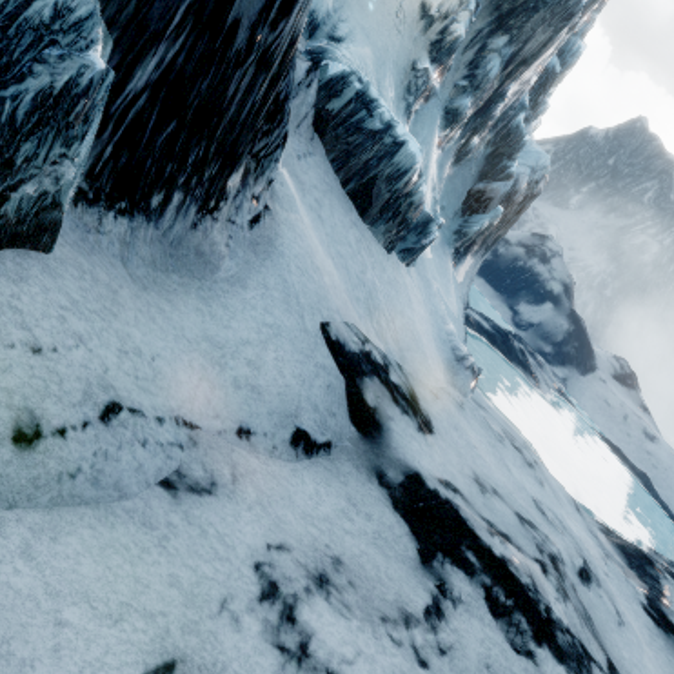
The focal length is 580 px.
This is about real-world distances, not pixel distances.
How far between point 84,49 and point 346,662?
424 cm

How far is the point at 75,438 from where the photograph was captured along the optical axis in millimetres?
3534

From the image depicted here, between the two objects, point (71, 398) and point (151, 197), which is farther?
point (151, 197)

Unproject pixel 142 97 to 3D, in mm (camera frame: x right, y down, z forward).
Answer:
(-1431, -1736, 4433)

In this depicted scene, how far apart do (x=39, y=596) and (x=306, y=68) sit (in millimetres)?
8137

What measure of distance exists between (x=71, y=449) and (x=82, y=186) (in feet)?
6.83

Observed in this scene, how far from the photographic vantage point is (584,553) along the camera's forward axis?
10949mm

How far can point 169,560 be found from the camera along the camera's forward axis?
3584 mm

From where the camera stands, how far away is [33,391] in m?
3.40

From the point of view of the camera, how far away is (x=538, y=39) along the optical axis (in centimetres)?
1508

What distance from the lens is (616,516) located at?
69.7 feet

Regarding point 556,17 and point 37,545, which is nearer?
point 37,545

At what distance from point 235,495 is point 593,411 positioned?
4033cm

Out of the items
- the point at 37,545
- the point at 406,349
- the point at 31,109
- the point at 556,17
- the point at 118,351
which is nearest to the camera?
the point at 37,545

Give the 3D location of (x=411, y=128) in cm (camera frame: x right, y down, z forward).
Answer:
(166, -462, 1356)

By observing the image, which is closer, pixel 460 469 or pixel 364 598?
pixel 364 598

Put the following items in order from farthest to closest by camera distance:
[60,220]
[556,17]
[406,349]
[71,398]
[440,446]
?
[556,17]
[406,349]
[440,446]
[60,220]
[71,398]

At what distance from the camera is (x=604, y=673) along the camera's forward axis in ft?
21.9

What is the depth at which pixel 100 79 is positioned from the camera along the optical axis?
3.59 m

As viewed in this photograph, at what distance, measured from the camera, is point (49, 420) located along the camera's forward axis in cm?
343

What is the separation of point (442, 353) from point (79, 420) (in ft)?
31.7

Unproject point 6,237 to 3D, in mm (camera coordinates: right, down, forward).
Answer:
(-1972, -579, 3513)

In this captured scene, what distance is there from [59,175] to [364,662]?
388 centimetres
